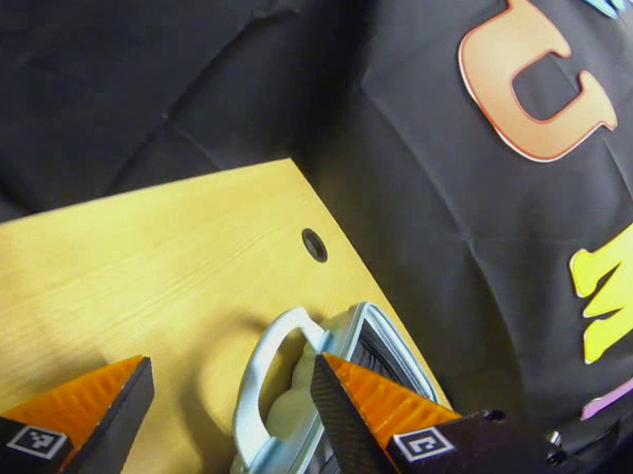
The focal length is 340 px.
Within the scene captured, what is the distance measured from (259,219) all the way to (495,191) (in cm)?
38.2

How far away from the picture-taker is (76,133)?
1.466 feet

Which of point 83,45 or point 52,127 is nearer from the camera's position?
point 83,45

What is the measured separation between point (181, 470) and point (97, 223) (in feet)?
0.609

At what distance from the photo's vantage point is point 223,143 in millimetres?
577

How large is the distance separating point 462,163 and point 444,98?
11.6cm

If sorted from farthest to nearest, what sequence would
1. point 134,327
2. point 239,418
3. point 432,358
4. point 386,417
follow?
point 432,358 → point 134,327 → point 239,418 → point 386,417

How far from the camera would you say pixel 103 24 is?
318 millimetres

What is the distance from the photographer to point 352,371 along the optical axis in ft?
0.422

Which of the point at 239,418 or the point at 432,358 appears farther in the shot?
the point at 432,358

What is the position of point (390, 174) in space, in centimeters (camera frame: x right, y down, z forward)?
(12.1, -11.0, 51.5)

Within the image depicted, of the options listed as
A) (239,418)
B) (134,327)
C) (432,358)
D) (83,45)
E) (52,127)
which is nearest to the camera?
(239,418)

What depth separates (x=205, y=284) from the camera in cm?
23.9

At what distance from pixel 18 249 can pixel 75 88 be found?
439 millimetres

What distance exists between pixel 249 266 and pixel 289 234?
11.0cm

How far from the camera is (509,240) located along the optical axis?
0.496 meters

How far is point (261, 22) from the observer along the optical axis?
1.430 feet

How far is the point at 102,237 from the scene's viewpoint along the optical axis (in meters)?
0.180

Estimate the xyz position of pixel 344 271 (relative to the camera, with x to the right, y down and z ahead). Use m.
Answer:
(0.041, 0.055, 0.475)

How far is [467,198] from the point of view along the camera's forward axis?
1.629ft

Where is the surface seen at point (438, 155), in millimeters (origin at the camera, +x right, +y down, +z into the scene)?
(197, -139, 488)

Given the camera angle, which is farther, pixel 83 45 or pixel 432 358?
pixel 432 358

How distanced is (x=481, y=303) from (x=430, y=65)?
0.454m
